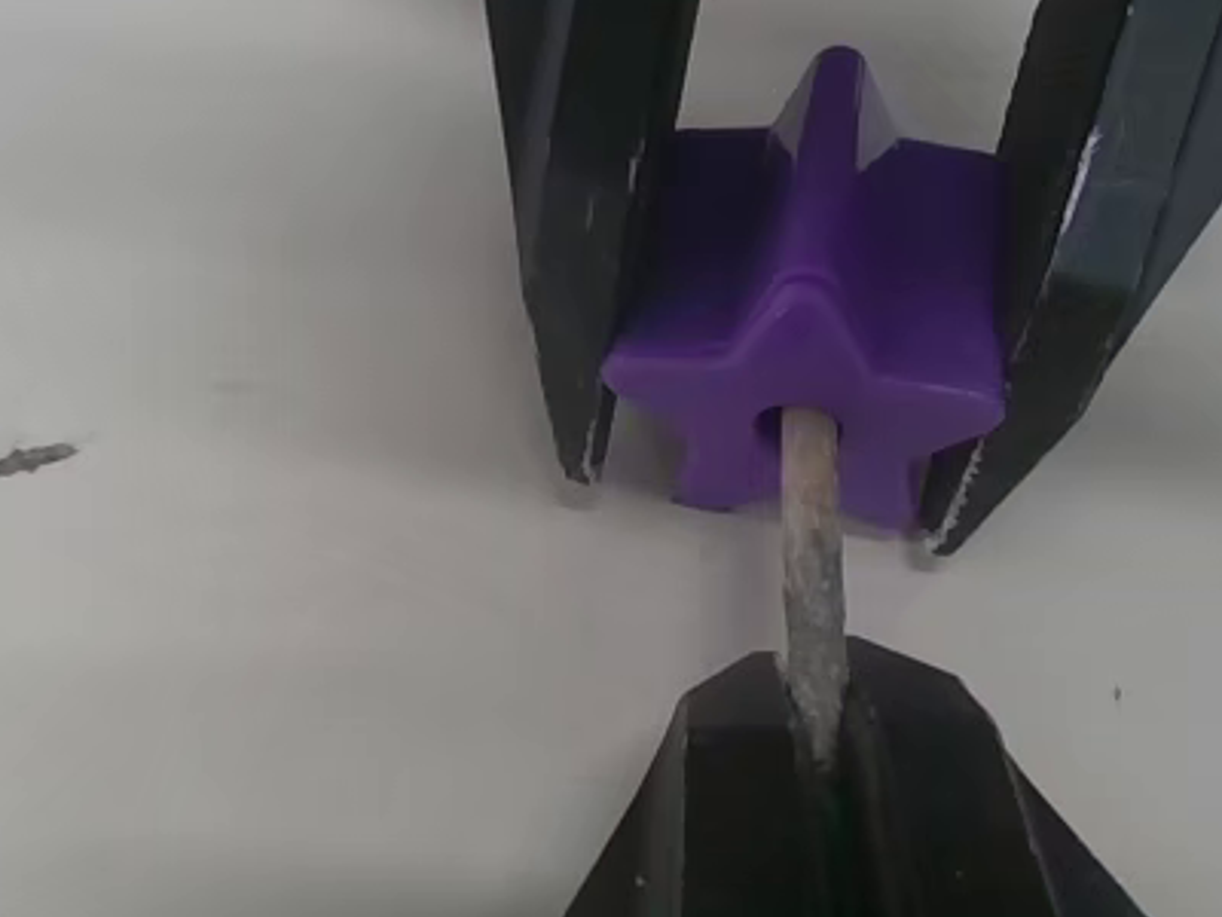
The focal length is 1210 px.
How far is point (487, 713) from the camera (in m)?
0.100
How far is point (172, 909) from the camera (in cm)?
9.0
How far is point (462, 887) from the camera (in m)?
0.093
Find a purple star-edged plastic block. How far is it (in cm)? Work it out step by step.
Position in the image: (826, 249)
Endpoints: (648, 263), (991, 302)
Span in the image = √((991 - 648)² + (302 - 263)²) = 345 px
Actual span ≈ 2.8 cm
Depth = focal length × actual span / span in the image = 1210 × 2.8 / 345 = 9.8 cm
